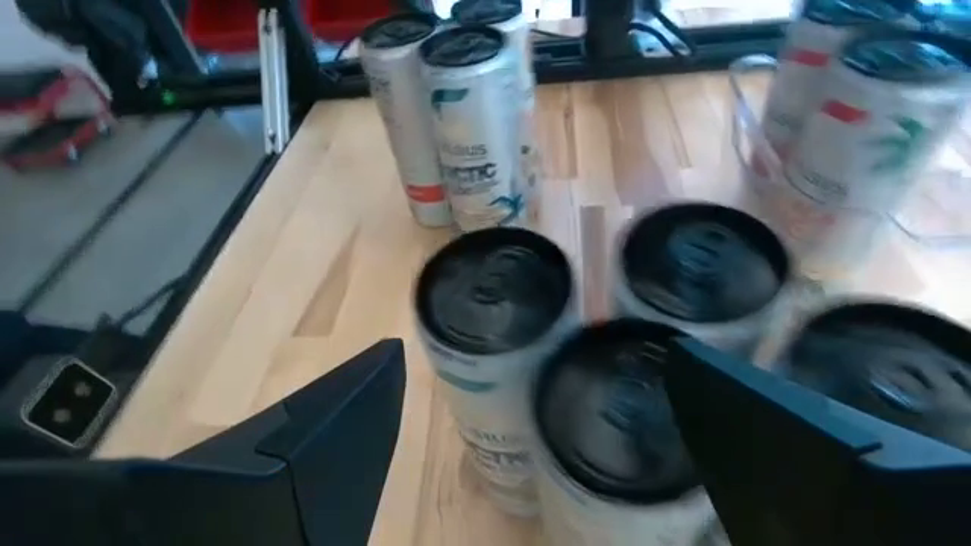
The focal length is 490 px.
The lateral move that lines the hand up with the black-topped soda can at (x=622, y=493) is 19 mm right.
